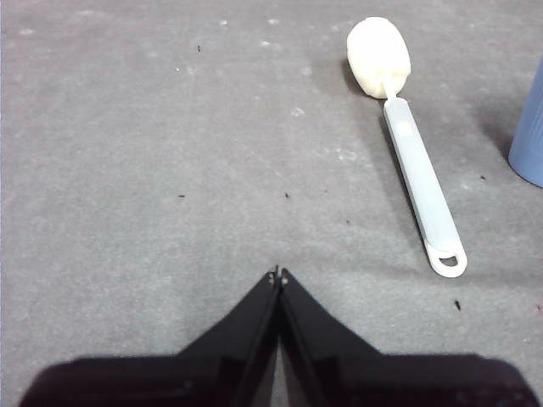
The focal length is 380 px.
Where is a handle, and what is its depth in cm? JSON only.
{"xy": [436, 224], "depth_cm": 23.4}
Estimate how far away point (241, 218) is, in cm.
25.1
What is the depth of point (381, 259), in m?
0.229
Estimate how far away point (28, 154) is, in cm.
29.3
